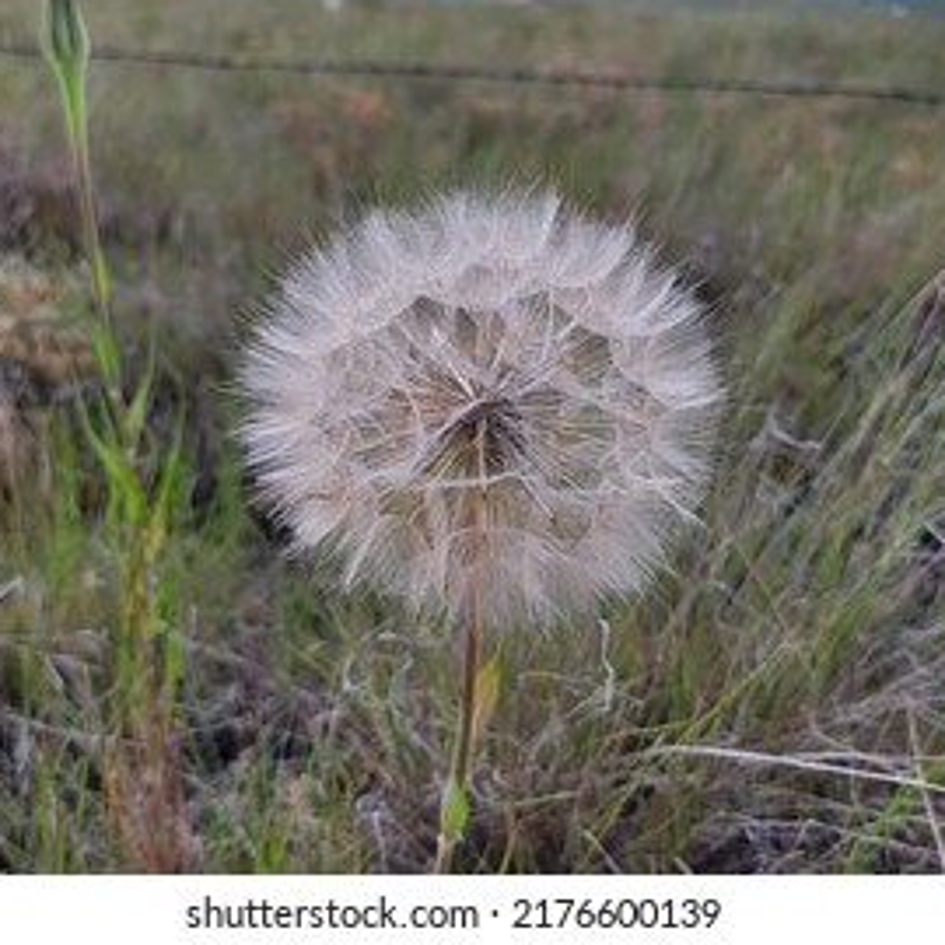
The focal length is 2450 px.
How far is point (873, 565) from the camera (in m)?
0.588
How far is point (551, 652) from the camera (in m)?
0.577
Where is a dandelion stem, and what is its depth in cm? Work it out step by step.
Position in the image: (460, 747)
Edges: (446, 873), (477, 607)
Apparent size = √((477 − 446)² + (873 − 607)²) = 268 px
Real size ≈ 5.0 cm
Distance from the camera = focal length × real size / apparent size = 2450 × 5.0 / 268 = 45.7 cm
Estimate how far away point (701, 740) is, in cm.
56.7
